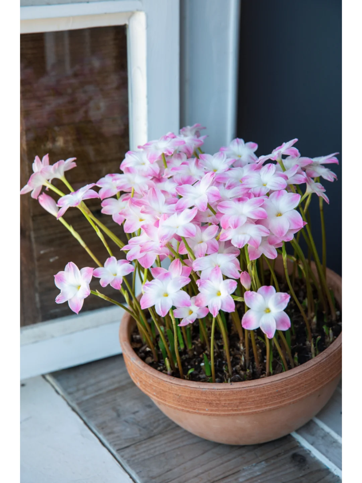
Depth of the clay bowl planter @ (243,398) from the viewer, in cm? 93.6 centimetres.
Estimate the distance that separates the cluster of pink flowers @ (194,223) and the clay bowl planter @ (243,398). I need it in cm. 22.0 centimetres.
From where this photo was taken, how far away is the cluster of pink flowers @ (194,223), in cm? 90.3 centimetres.
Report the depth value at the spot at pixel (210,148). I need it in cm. 119.0 centimetres.
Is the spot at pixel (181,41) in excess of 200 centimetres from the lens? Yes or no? No.
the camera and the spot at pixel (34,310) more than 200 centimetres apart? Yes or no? No.
